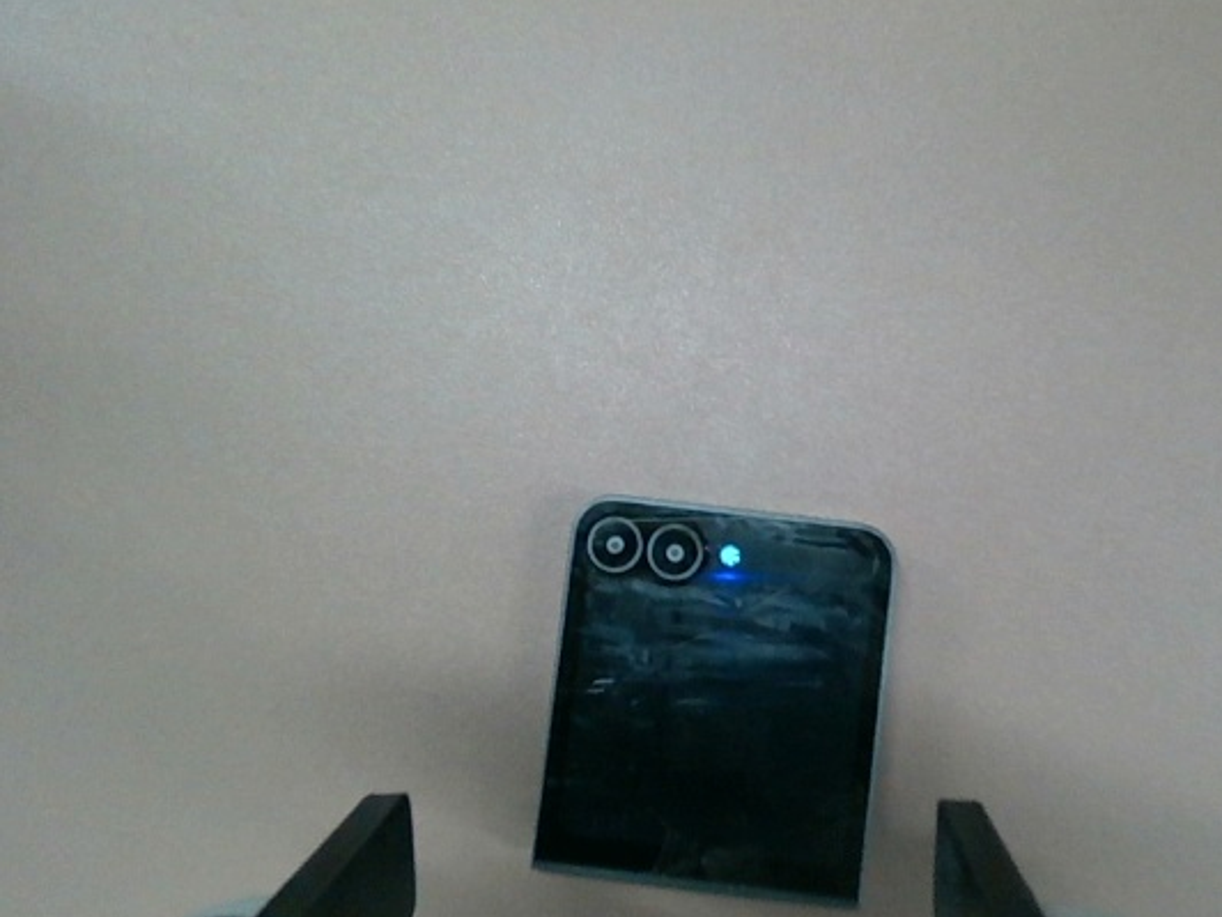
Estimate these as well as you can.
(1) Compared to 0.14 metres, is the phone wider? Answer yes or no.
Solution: No.
